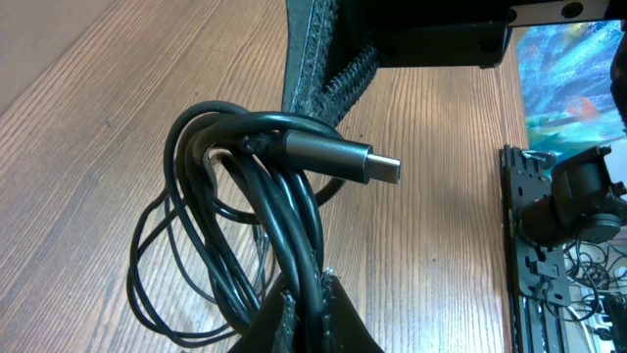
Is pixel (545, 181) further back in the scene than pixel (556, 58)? Nope
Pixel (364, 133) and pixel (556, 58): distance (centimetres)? Approximately 66.1cm
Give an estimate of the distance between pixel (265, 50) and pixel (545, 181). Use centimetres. Approximately 51.8cm
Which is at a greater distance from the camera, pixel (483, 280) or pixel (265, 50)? Pixel (265, 50)
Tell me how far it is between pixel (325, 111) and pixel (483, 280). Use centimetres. Approximately 42.8cm
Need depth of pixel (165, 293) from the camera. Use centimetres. Approximately 36.5cm
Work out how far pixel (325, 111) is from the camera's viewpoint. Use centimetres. Approximately 10.5cm
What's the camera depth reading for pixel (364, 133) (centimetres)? Approximately 52.2cm
